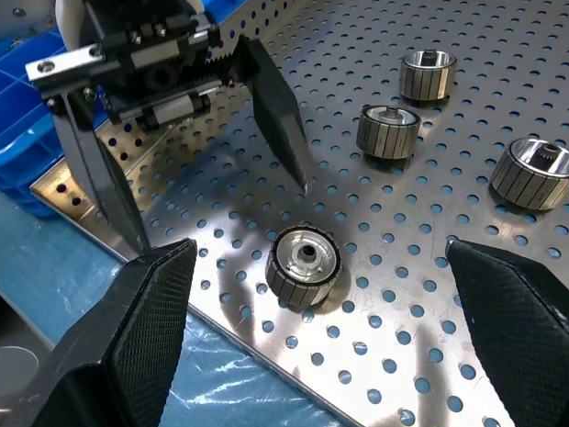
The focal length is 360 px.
The spot at <279, 218> lies at roughly twenty-two centimetres from the camera.
The scene depth at the spot at <62, 295> is twenty centimetres.
The estimated depth of the spot at <326, 169> from the camera is twenty-three centimetres.
The scene depth at the spot at <351, 167> is twenty-three centimetres.
